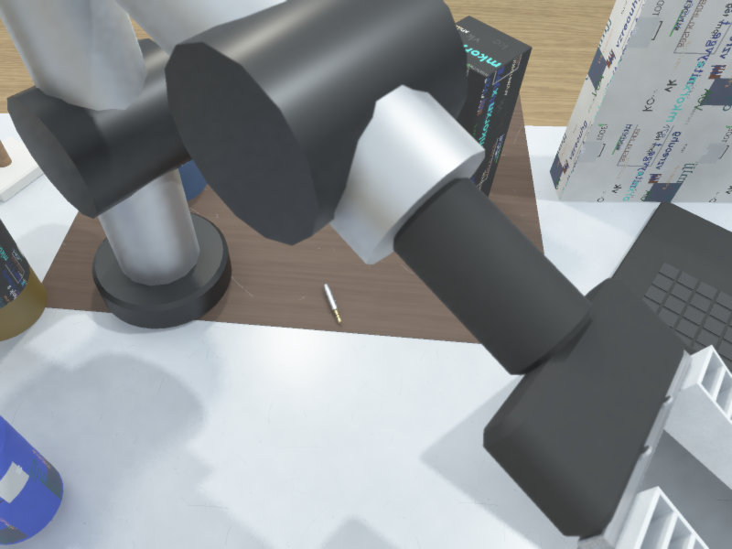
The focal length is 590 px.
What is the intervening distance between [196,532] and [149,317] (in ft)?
0.607

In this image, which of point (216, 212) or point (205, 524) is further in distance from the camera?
point (216, 212)

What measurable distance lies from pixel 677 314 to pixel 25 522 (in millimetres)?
566

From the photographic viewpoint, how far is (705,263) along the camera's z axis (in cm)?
60.1

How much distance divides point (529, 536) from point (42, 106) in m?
0.448

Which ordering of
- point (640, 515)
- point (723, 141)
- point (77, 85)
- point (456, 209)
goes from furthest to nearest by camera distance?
point (723, 141) > point (77, 85) > point (456, 209) > point (640, 515)

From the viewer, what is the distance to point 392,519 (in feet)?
1.456

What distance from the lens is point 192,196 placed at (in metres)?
0.635

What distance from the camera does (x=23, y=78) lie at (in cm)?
221.0

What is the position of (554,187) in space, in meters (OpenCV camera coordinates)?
(0.216, -0.100, 0.675)

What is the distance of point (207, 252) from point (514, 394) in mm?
386

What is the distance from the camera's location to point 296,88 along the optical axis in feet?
0.693

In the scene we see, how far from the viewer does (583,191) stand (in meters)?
0.651

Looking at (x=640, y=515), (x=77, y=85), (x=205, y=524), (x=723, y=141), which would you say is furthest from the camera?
(x=723, y=141)

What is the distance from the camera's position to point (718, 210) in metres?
0.666

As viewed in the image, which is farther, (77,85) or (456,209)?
(77,85)

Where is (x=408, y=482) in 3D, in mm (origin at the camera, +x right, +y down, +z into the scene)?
(33, 163, 461)

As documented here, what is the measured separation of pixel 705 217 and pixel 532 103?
1.730 meters

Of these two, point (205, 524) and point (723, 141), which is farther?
point (723, 141)

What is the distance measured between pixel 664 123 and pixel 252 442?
0.490m

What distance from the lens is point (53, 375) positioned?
1.649ft

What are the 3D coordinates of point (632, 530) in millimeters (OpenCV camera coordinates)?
(90, 86, 198)

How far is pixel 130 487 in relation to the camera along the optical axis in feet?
1.473
